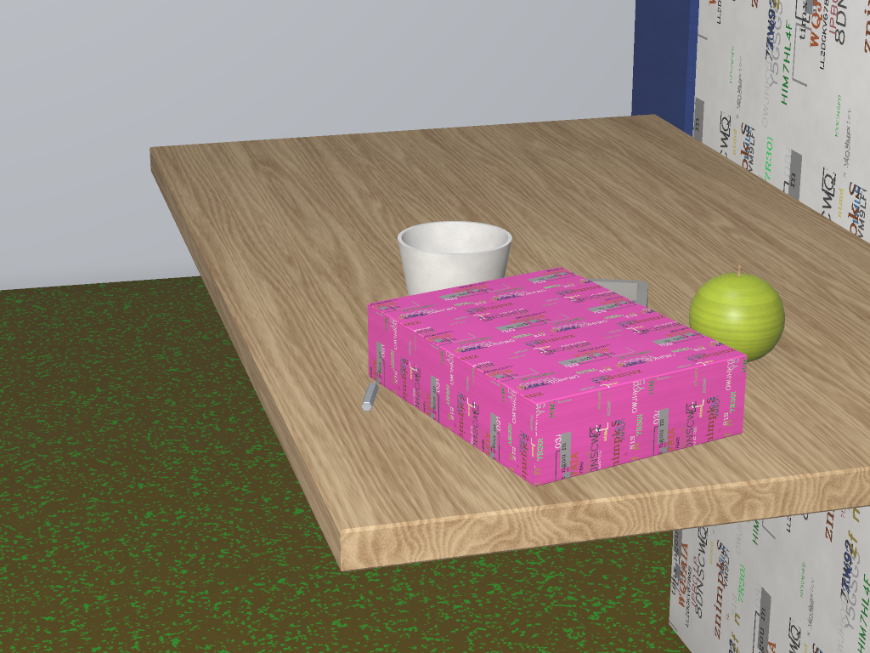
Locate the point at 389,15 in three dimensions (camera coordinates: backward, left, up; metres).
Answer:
(-3.782, 0.095, 0.646)

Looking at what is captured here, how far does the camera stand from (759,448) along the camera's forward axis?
1258 millimetres

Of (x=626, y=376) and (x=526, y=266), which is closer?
(x=626, y=376)

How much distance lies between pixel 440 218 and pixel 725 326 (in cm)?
47.1

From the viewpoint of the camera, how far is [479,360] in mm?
1253

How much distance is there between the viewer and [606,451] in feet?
4.009

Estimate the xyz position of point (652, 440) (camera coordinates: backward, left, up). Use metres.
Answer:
(-1.241, -0.149, -0.078)

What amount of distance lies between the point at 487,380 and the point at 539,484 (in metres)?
0.081

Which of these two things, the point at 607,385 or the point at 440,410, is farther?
the point at 440,410

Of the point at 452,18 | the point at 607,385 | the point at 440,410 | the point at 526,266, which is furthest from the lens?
the point at 452,18

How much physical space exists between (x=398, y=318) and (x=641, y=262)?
1.274 ft

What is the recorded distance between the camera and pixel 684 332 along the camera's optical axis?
1.305m

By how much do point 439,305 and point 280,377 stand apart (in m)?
0.135

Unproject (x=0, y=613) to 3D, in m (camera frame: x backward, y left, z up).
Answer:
(-2.494, 0.596, -0.393)

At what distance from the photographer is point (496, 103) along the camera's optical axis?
3899 mm

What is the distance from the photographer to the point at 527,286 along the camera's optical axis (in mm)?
1400

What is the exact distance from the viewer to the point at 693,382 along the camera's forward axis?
124.4 centimetres

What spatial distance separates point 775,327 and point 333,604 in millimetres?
1260

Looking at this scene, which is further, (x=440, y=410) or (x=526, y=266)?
(x=526, y=266)

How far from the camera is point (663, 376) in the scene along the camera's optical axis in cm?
122.8

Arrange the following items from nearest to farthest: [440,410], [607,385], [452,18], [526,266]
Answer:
[607,385] < [440,410] < [526,266] < [452,18]

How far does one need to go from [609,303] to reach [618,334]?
66mm

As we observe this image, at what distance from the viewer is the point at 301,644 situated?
241.6cm
